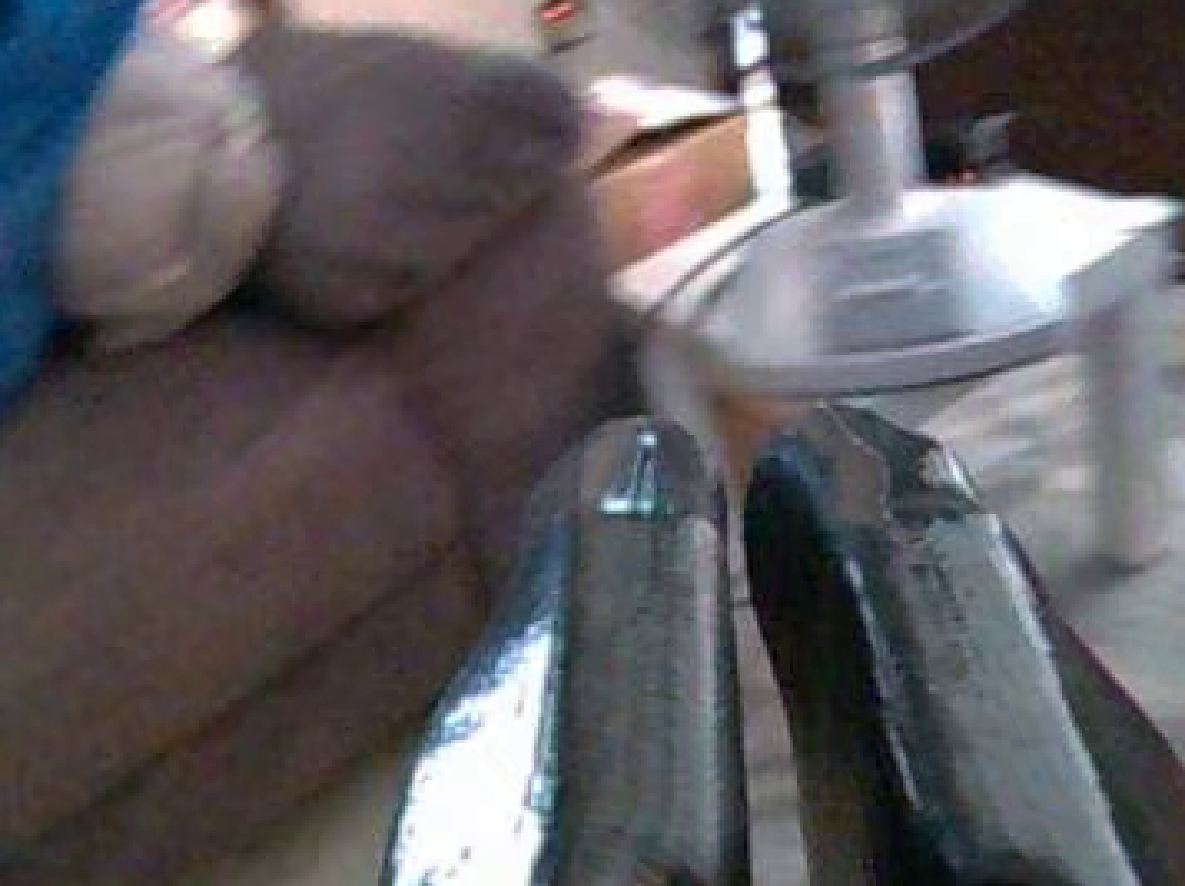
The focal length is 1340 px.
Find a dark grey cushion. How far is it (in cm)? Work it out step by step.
Location: (419, 141)
Edges: (294, 178), (572, 161)
Span in the image = √((572 − 294)² + (178 − 161)²) = 279 px
Actual span ≈ 21.0 cm
Distance from the camera = focal length × actual span ÷ span in the image = 1340 × 21.0 ÷ 279 = 100.9 cm
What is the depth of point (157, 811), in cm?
98.7
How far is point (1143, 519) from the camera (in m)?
1.186
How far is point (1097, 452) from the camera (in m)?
1.174
